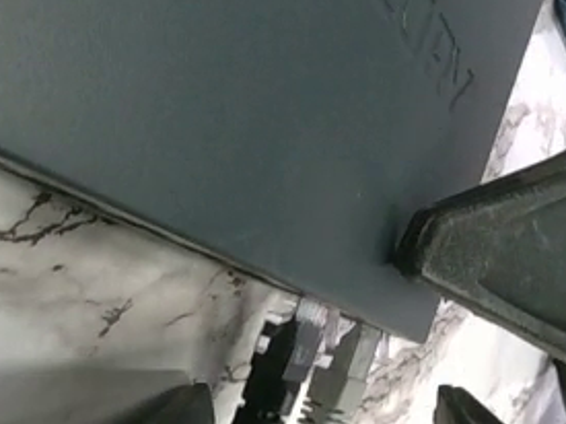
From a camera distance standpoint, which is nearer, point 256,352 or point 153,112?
point 153,112

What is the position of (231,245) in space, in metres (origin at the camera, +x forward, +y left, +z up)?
(0.101, 0.006, -0.004)

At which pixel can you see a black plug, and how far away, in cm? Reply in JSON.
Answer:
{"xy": [264, 406], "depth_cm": 14.7}

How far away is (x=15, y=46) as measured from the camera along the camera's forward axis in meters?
0.07

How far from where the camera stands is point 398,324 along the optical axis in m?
0.16

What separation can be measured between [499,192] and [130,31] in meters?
0.09

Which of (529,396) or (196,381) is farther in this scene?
(529,396)

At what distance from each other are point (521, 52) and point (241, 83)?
4.65 inches

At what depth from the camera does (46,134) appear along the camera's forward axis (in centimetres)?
7.1

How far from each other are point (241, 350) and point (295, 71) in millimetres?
75

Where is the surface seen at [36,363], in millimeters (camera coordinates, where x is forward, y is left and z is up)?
(113, 34, -21)

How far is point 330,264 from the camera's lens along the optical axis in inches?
5.03

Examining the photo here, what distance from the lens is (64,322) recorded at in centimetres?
11.7

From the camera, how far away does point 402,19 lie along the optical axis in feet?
0.42

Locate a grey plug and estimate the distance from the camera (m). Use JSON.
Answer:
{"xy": [340, 394], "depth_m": 0.172}

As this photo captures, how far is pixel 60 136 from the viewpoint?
72mm

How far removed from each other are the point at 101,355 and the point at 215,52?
0.190 ft

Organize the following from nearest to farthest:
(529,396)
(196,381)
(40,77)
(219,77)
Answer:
(40,77), (219,77), (196,381), (529,396)

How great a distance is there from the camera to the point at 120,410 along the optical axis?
132 mm
